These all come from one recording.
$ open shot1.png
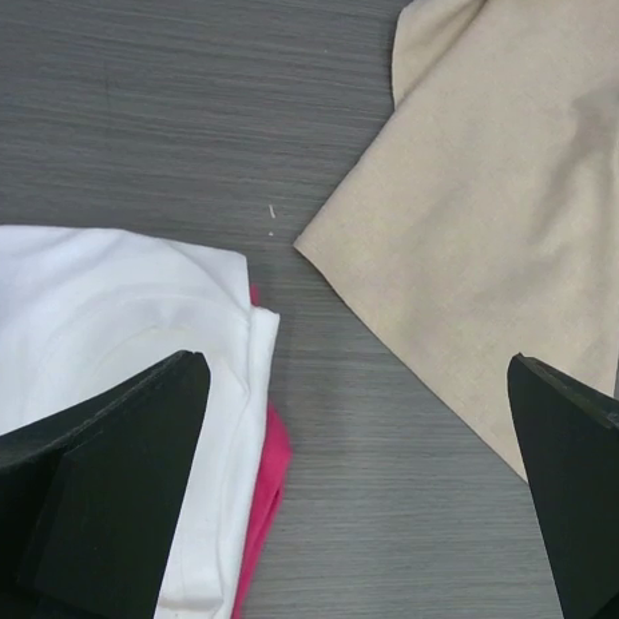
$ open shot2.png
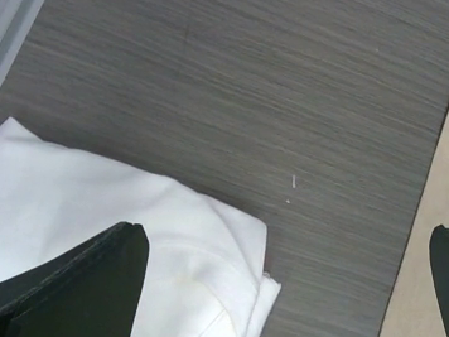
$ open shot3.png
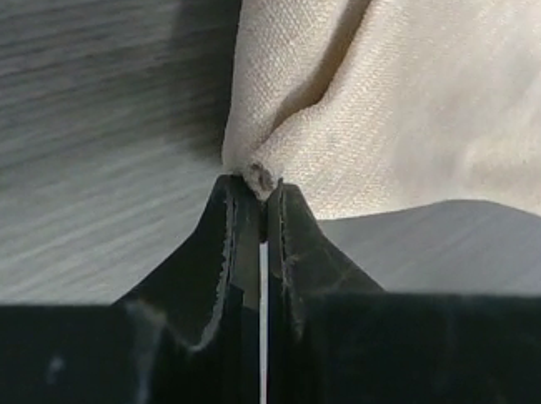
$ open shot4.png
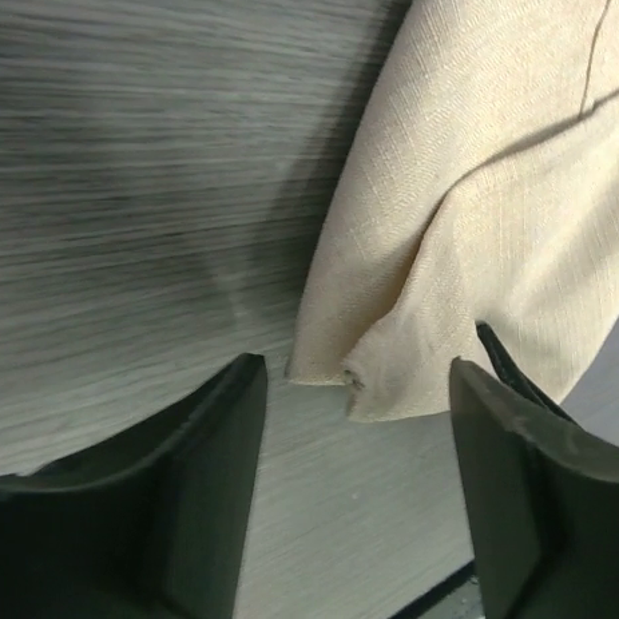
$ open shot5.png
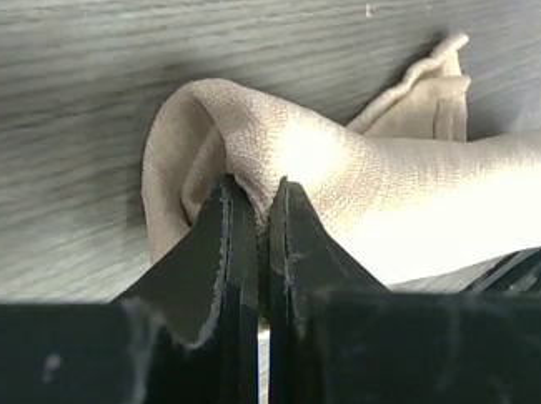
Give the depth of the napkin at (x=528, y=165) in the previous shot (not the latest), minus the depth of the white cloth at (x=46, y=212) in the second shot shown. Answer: -131 mm
